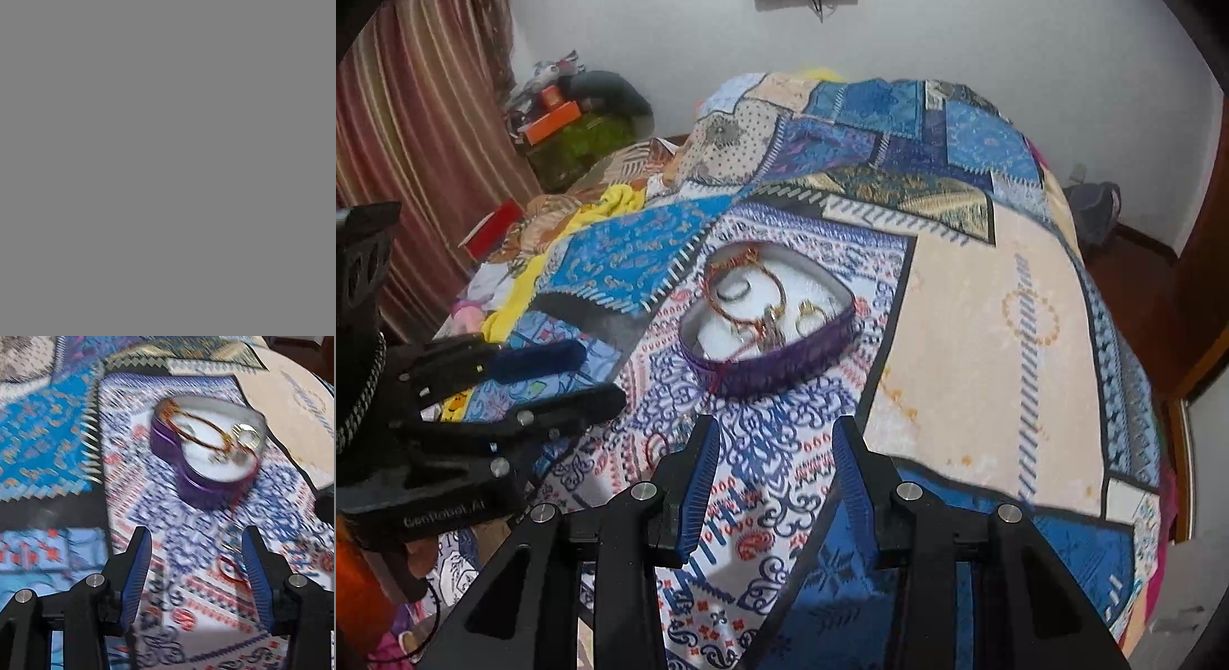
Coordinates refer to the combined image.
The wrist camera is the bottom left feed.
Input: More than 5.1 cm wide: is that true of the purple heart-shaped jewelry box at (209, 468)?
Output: yes
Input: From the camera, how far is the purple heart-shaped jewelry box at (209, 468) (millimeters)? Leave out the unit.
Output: 180
